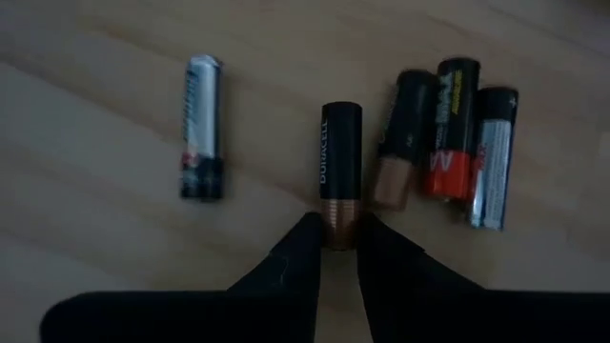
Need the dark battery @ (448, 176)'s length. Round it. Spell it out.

Five centimetres

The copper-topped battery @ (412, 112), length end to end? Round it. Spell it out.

Five centimetres

